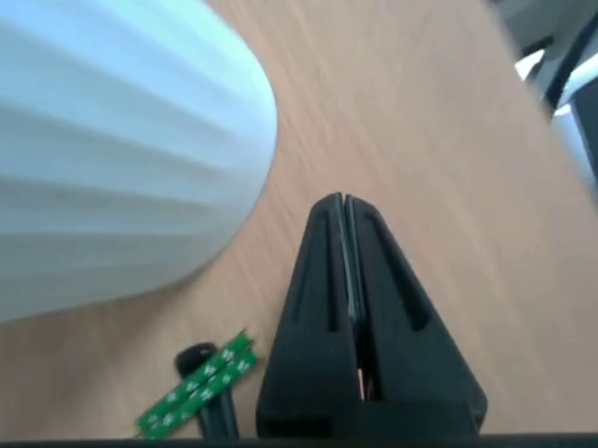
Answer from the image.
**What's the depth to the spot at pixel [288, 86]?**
178 mm.

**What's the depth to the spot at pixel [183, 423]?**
177 mm.

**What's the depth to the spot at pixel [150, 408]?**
176 mm.

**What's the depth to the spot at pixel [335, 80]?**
174 mm.

